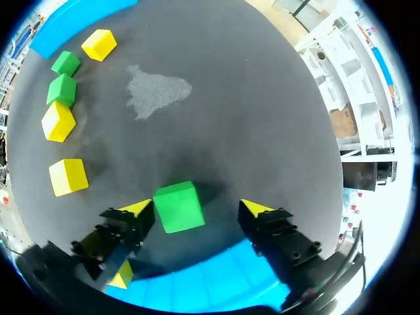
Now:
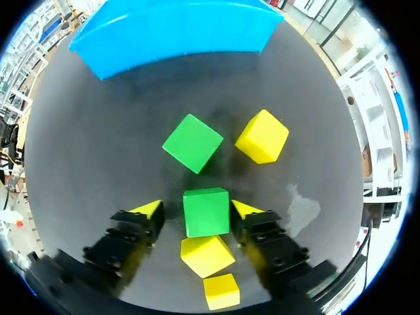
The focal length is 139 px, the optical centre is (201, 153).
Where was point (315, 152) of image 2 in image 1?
[163, 38]
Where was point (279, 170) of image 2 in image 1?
[114, 59]
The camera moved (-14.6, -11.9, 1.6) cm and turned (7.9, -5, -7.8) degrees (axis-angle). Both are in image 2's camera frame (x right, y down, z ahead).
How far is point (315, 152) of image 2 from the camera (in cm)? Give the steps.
In image 1: (163, 38)
Lens distortion: too large to triangulate
Depth ≈ 11.8 cm
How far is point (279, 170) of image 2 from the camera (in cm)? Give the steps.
In image 1: (114, 59)
Lens distortion: too large to triangulate
Depth ≈ 11.4 cm
